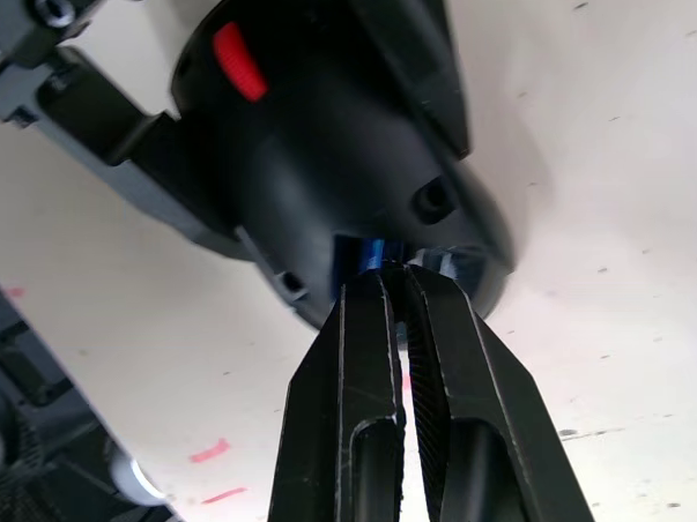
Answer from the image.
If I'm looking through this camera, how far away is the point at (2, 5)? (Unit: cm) about 7.7 cm
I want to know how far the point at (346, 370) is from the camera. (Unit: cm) about 6.5 cm
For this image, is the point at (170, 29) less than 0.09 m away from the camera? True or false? false
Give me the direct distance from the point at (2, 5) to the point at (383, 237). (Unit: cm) about 8.4 cm
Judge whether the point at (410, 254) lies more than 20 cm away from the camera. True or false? false
